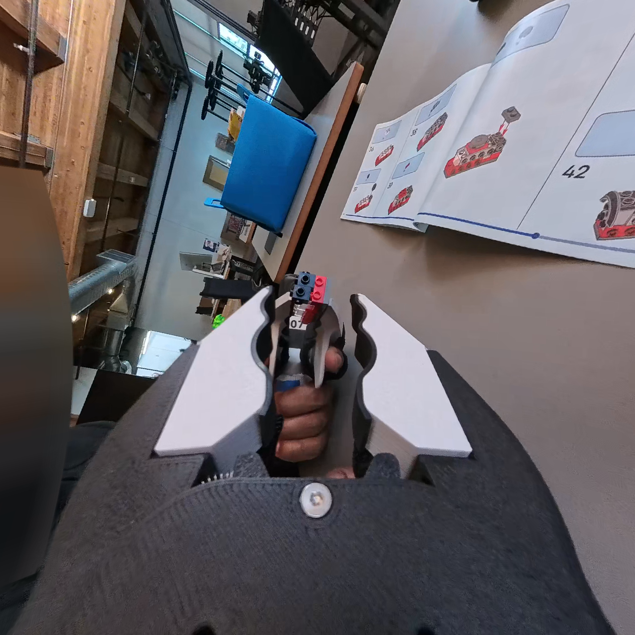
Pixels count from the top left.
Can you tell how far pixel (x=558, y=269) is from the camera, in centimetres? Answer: 13.3
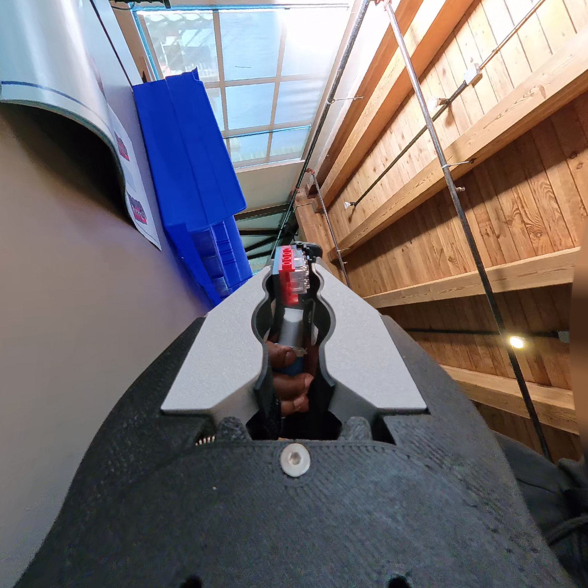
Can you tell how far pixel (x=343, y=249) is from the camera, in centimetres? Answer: 478.4
